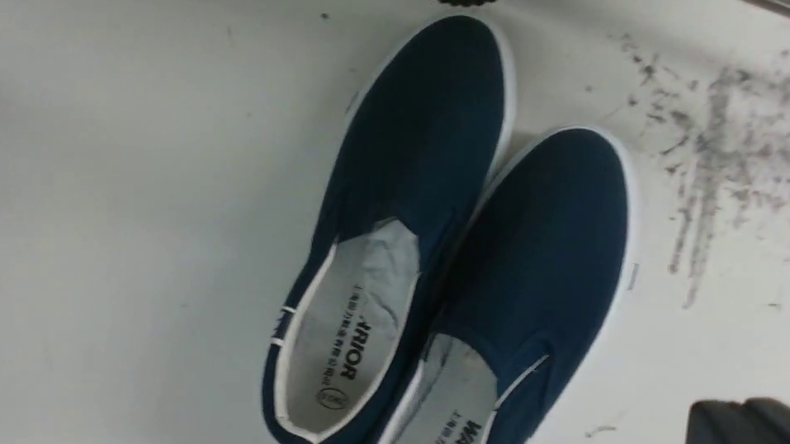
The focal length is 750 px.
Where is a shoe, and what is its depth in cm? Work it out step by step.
Position in the image: (536, 280)
Edges: (431, 326), (557, 396)
Apparent span = √((557 − 431)² + (396 − 326)²) = 144 px
Real span ≈ 7.5 cm
Depth = focal length × real span ÷ apparent span = 750 × 7.5 ÷ 144 = 39.1 cm
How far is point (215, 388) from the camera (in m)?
0.430
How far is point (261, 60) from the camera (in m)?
0.474
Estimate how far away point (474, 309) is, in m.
0.362
